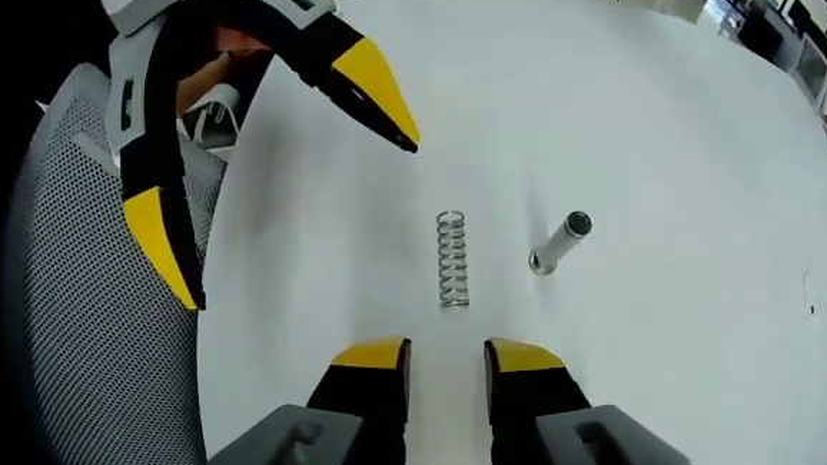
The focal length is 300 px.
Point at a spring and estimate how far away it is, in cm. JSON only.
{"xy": [449, 222], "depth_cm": 18.1}
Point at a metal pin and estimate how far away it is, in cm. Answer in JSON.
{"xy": [574, 229], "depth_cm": 11.0}
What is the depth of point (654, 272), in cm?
16.2
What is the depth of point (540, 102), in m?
0.227
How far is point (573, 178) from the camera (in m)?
0.194
